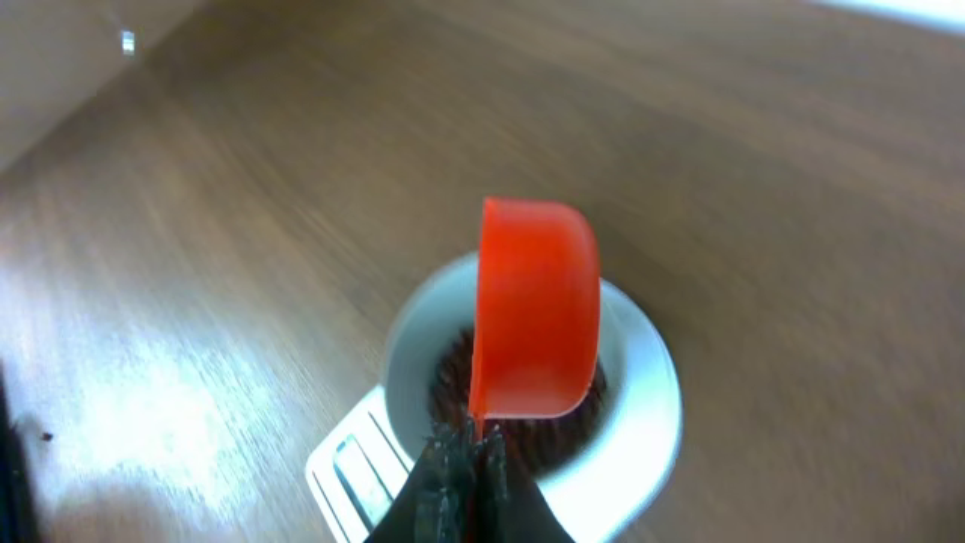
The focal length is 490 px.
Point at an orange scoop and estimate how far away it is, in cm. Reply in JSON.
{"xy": [537, 291], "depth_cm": 10.8}
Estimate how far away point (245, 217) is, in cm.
48.3
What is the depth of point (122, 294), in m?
0.49
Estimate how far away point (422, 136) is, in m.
0.45
